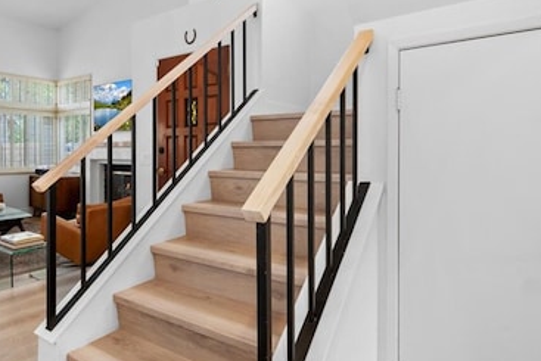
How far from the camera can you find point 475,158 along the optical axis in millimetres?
1850

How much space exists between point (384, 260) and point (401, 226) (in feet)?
0.59

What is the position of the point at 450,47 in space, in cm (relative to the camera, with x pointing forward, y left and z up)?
(185, -76, 58)

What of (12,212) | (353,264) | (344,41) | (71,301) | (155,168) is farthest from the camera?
(12,212)

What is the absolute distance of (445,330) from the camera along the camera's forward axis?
6.42 ft

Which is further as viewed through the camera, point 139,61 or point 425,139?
point 139,61

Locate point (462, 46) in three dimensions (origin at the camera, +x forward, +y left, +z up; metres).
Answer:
(1.83, -0.80, 0.58)

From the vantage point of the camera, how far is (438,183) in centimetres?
193

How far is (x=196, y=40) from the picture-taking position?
386 cm

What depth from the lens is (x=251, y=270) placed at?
2021 mm

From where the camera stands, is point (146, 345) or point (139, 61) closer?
point (146, 345)

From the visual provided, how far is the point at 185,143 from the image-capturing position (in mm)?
4017

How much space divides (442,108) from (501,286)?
0.77m

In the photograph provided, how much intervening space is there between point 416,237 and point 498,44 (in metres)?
0.88

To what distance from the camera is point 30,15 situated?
707 cm

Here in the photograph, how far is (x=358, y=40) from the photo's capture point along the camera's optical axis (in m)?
1.91

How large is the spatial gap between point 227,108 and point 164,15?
4.00 ft

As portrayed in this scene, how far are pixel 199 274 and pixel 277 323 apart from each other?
21.1 inches

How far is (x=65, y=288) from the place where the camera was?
3557mm

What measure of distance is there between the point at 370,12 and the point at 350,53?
385 millimetres

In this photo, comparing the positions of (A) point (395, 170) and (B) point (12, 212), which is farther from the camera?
(B) point (12, 212)

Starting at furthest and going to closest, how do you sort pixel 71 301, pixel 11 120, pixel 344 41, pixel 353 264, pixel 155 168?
pixel 11 120 > pixel 344 41 > pixel 155 168 > pixel 71 301 > pixel 353 264

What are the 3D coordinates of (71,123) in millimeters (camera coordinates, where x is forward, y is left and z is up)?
(7753, 3998, 1150)
